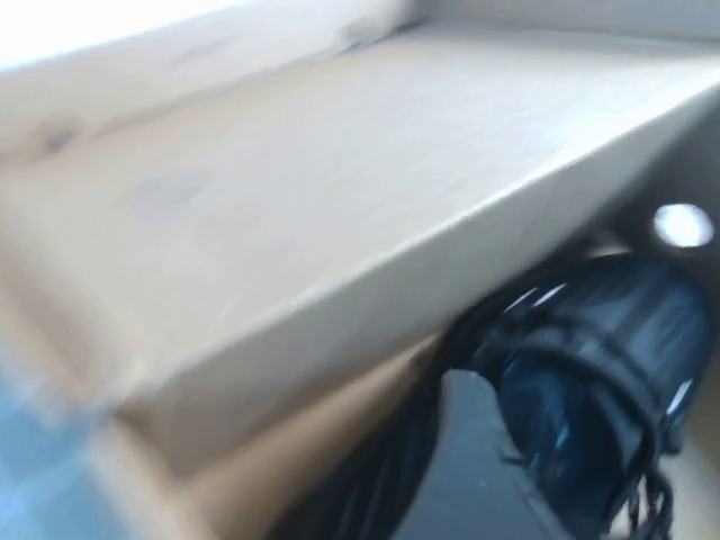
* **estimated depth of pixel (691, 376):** 30 centimeters
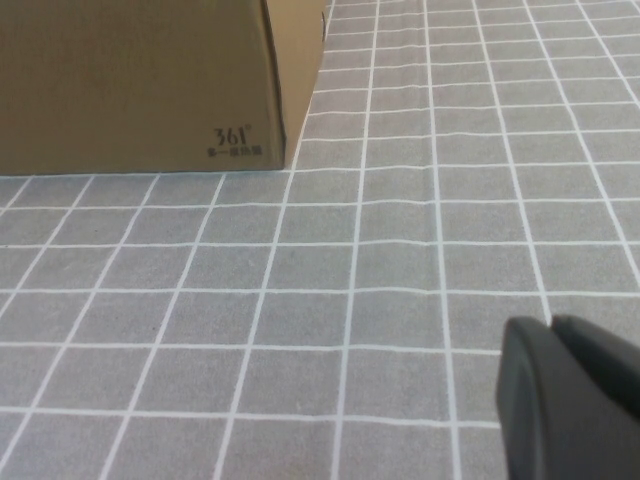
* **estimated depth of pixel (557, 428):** 8 centimeters
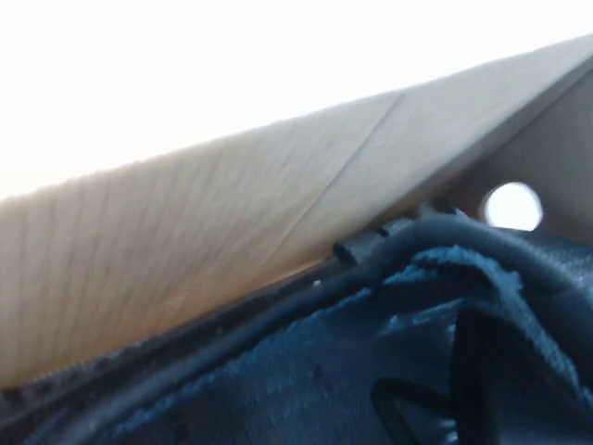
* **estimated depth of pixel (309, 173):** 15 centimeters
